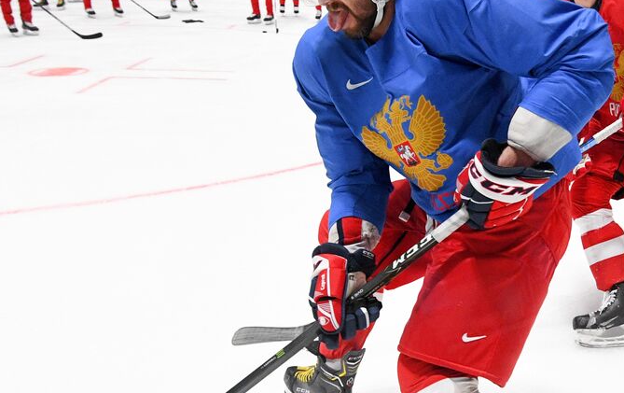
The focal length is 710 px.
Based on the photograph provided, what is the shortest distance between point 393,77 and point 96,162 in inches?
140

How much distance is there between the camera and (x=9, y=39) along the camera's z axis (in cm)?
986

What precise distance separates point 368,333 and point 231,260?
3.71 feet

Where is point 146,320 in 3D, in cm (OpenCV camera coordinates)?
(-60, 47, 276)

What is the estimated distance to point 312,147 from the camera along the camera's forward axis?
503 centimetres

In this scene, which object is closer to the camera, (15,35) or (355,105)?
(355,105)

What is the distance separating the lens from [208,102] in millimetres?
6454

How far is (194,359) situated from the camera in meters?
2.49

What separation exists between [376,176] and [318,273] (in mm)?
388

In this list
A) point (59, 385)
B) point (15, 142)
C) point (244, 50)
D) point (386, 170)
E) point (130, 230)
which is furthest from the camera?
point (244, 50)

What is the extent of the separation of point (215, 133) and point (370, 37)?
400cm

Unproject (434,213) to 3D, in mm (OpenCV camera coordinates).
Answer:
(297, 40, 1709)

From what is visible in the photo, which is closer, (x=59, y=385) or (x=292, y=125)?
(x=59, y=385)

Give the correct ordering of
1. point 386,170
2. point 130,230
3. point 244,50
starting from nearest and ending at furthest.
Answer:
1. point 386,170
2. point 130,230
3. point 244,50

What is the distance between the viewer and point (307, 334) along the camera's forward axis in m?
1.61

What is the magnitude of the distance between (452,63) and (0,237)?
9.08 feet

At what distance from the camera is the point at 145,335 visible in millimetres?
2656

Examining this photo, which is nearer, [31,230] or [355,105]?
[355,105]

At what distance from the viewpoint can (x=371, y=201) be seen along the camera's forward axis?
1.81 m

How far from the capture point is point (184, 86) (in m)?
7.13

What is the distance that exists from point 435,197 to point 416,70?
0.34 meters

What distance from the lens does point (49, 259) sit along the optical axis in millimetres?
3335

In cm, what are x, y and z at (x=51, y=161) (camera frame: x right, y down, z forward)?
(-156, -19, 477)
